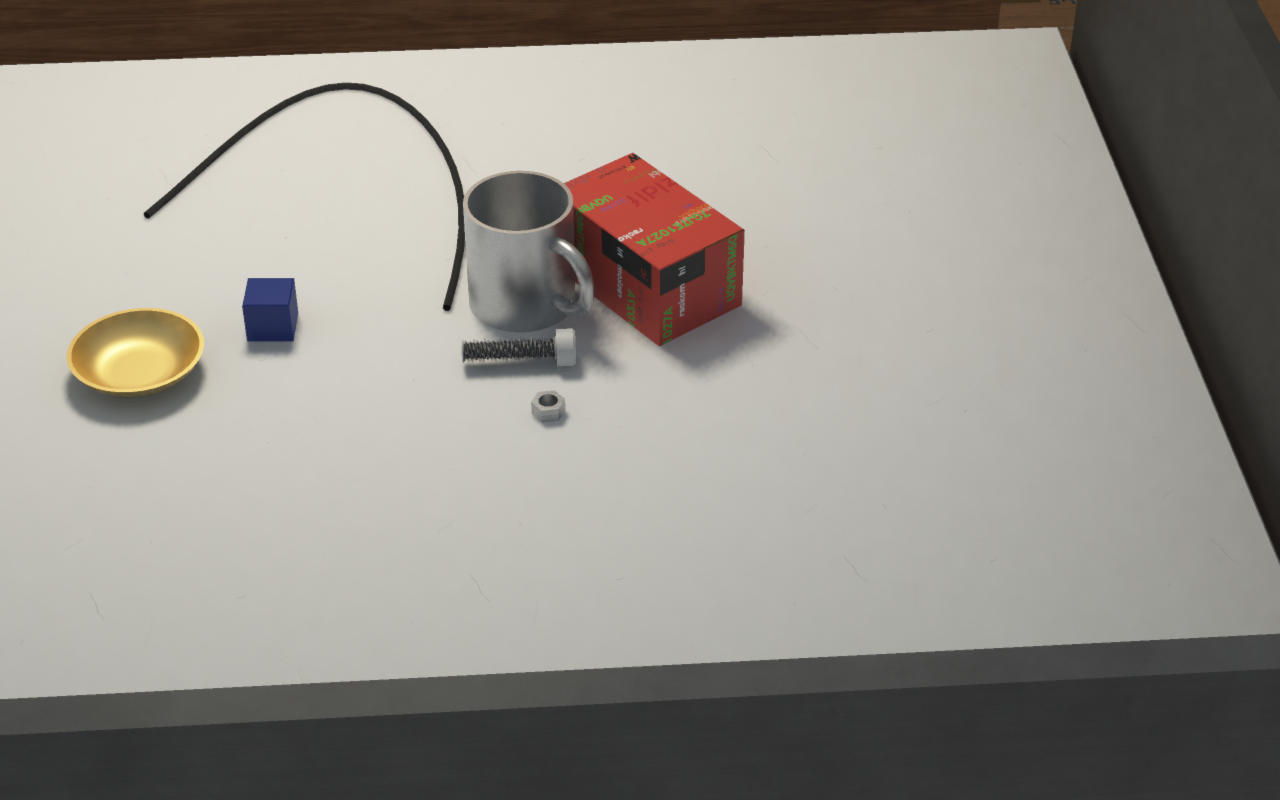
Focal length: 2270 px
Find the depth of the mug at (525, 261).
150 centimetres.
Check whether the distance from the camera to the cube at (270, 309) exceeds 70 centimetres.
Yep.
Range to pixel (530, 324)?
154 centimetres.
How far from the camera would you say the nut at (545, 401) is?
148 centimetres.
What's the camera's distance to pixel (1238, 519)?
140 centimetres.
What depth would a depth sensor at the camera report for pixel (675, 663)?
130 centimetres.
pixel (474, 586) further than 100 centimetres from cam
Yep.
